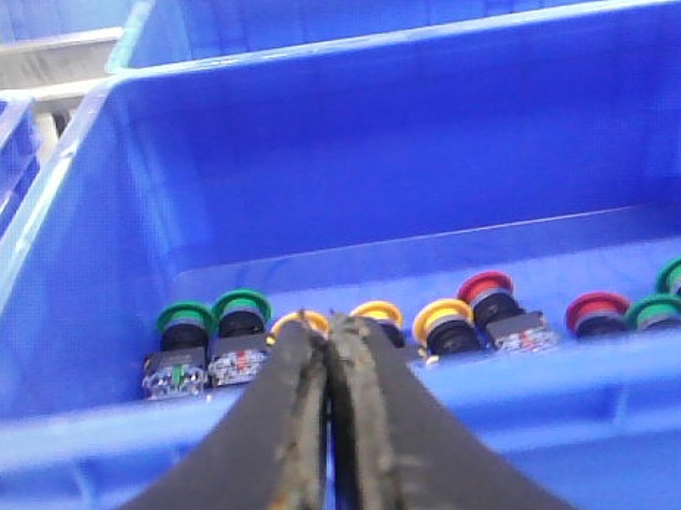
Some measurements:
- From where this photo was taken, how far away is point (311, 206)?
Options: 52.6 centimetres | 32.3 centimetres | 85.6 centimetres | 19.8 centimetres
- 52.6 centimetres
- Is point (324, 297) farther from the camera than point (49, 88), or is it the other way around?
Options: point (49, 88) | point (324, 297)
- point (49, 88)
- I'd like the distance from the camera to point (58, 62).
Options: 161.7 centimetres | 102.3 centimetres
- 102.3 centimetres
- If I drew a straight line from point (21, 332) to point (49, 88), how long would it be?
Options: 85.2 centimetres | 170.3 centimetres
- 85.2 centimetres
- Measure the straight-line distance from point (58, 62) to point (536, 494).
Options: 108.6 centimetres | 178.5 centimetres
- 108.6 centimetres
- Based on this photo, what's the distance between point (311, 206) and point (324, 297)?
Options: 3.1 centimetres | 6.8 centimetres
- 6.8 centimetres
